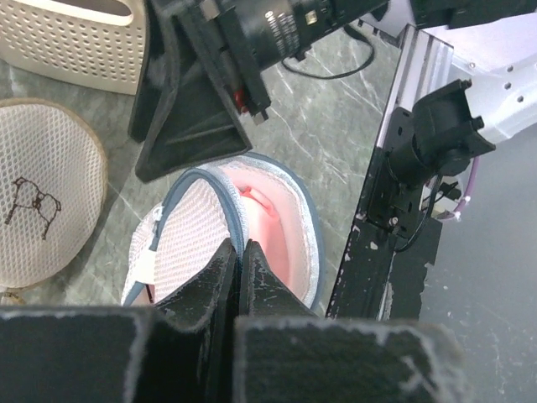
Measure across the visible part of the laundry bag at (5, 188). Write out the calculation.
Actual span: about 14.8 cm
Edge pixels: (5, 100), (5, 291)
Span in pixels = 291 - 100 = 191 px
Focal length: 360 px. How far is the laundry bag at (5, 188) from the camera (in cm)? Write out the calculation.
Distance = focal length * actual span / span in pixels = 360 * 14.8 / 191 = 27.9 cm
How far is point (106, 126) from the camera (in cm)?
42.5
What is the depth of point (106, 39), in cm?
35.0
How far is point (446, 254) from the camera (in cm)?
48.5
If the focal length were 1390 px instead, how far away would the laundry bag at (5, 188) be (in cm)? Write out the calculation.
Distance = focal length * actual span / span in pixels = 1390 * 14.8 / 191 = 107.7 cm
